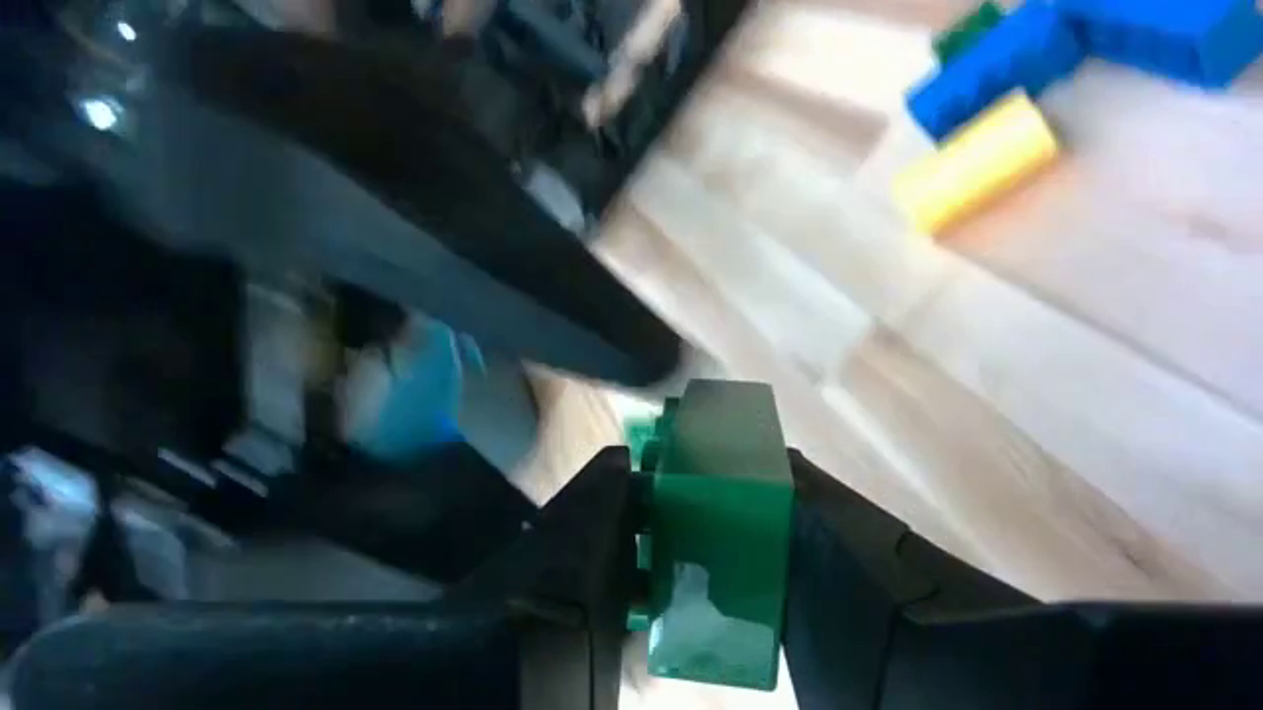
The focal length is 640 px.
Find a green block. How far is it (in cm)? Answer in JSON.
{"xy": [721, 505], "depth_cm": 8.4}
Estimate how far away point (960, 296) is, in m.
0.276
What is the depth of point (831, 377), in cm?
31.3
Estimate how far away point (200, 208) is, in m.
0.091
